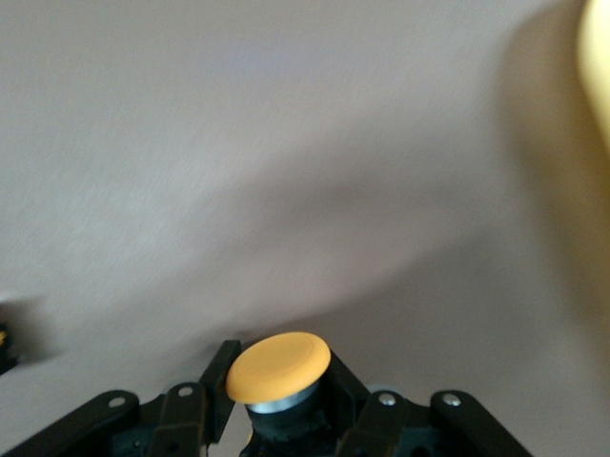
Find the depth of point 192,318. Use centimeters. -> 16.6cm
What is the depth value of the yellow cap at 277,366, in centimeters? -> 12.7cm
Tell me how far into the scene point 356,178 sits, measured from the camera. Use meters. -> 0.161m
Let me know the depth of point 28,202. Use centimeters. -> 15.8cm
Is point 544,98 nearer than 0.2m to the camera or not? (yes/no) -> yes
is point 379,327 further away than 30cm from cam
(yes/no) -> no
